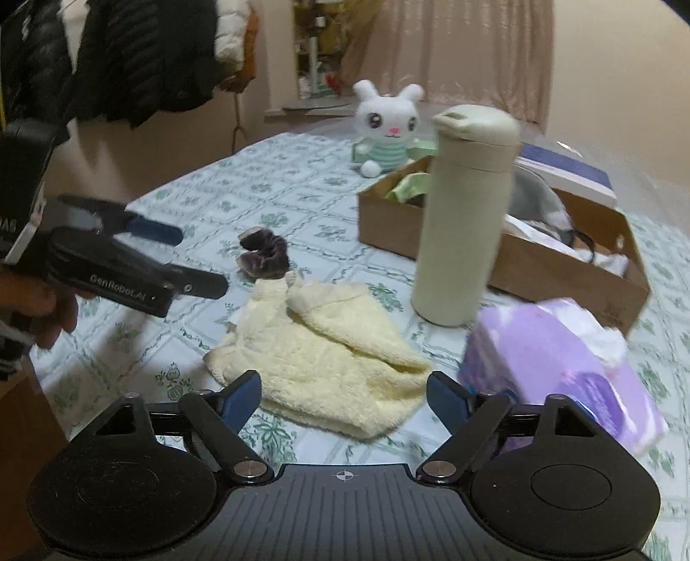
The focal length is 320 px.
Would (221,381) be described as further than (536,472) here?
Yes

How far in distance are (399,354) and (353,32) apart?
2377 millimetres

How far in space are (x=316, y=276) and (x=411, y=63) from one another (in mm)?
2096

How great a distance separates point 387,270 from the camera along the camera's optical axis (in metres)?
0.345

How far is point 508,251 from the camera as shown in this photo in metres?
0.278

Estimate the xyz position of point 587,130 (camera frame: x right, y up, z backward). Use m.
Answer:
(0.994, 0.687, -0.905)

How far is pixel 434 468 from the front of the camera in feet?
0.202

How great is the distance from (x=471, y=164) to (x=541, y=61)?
1.926m

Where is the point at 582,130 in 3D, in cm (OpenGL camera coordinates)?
(97.7, 68.7, -92.0)

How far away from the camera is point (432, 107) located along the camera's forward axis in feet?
5.258

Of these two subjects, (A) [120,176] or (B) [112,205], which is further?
(A) [120,176]

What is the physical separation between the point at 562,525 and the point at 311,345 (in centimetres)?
19.7

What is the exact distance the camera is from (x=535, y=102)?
1.400 m

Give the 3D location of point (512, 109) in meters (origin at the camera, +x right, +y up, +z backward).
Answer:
(1.032, 1.157, -1.538)

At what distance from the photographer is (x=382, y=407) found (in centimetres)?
20.1

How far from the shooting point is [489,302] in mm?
303

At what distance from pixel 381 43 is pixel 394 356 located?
2.306 m

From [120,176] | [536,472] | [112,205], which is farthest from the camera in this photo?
[120,176]

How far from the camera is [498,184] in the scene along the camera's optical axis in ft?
0.642

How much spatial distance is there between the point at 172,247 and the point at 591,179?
0.730 meters

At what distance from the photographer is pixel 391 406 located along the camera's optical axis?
0.204 meters

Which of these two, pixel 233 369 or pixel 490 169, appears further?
pixel 233 369

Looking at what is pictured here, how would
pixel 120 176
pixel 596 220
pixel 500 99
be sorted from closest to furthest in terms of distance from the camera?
pixel 596 220
pixel 120 176
pixel 500 99
